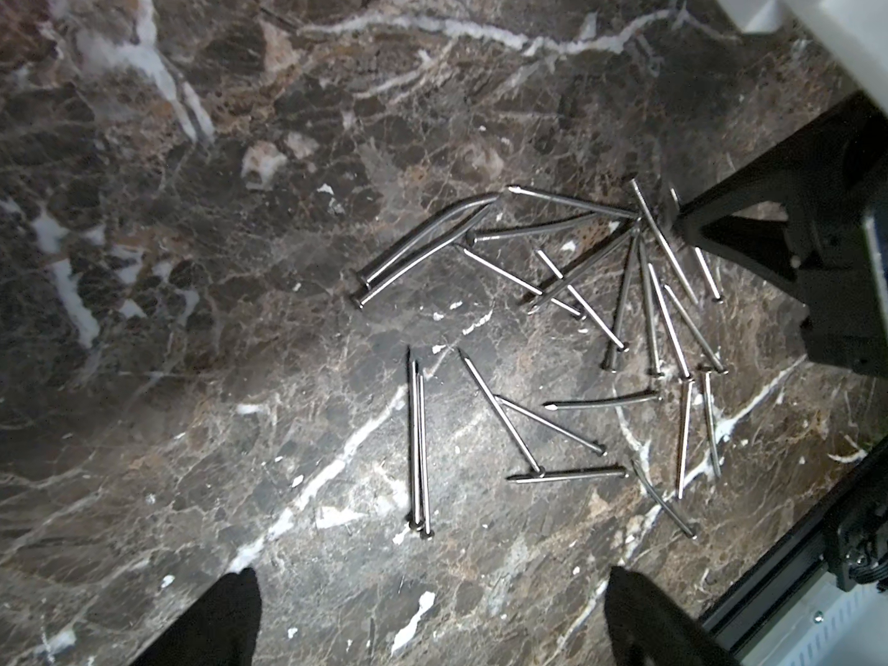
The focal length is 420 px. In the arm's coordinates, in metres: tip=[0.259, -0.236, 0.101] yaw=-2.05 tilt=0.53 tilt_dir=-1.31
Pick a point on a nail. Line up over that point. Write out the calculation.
Nail: at (463, 355)
Where the gripper would land: (353, 459)
Gap right in the picture ≈ 0.050 m
Gap up in the picture ≈ 0.038 m
Picture right, in the arm's axes = (cos(yaw), sin(yaw)) = (cos(-2.05), sin(-2.05)) = (-0.461, -0.887)
Picture up, in the arm's axes = (-sin(yaw), cos(yaw)) = (0.887, -0.461)
Move = gap right · picture right + gap up · picture up = 0.050 · (-0.461, -0.887) + 0.038 · (0.887, -0.461) = (0.011, -0.062) m
Target = tip + move = (0.259, -0.236) + (0.011, -0.062) = (0.270, -0.298) m
Length of the move = √(0.011² + (-0.062)²) = 0.063 m
Lined up to begin with (within 0.02 m)? 0.063 ≥ 0.02, so no
